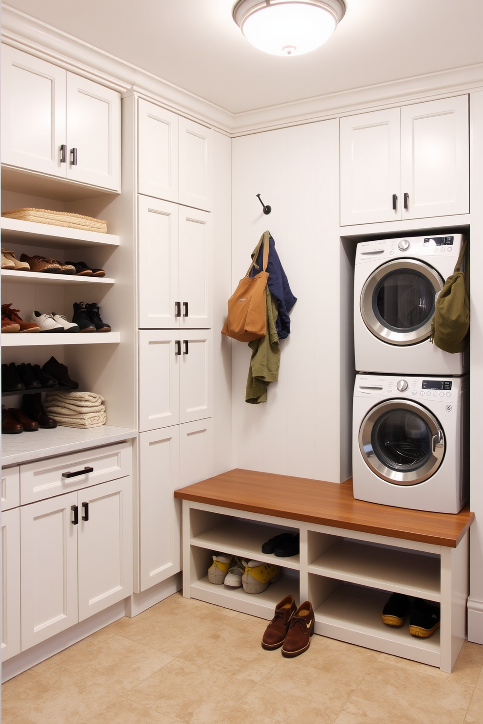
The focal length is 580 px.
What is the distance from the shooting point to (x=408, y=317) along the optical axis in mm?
2781

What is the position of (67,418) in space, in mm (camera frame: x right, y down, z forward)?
(-854, 279, 2848)

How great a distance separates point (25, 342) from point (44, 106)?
99cm

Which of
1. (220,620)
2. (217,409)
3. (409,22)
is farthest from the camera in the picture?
(217,409)

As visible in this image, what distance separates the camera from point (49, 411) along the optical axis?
2914 millimetres

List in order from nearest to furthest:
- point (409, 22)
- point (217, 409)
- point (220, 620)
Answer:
point (409, 22) → point (220, 620) → point (217, 409)

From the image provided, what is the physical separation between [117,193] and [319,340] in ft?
4.23

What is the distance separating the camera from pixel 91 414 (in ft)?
9.25

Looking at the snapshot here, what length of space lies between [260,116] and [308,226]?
2.28 feet

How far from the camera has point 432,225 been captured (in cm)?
278

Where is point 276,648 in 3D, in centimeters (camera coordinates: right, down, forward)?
(15, 125, 252)

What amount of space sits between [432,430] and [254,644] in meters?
1.25

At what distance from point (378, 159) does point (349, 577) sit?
2.03 meters

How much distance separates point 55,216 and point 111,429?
1016 millimetres

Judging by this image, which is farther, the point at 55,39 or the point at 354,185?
the point at 354,185

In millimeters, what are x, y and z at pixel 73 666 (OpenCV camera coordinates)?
(-687, 1249, 2371)

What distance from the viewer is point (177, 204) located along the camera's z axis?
3012mm

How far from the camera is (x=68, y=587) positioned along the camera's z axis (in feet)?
8.05

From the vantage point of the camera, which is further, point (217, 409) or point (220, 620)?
point (217, 409)

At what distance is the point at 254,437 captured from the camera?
3.41 m

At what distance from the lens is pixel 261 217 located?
3340mm

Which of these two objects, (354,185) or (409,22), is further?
(354,185)

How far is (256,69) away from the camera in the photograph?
271 cm
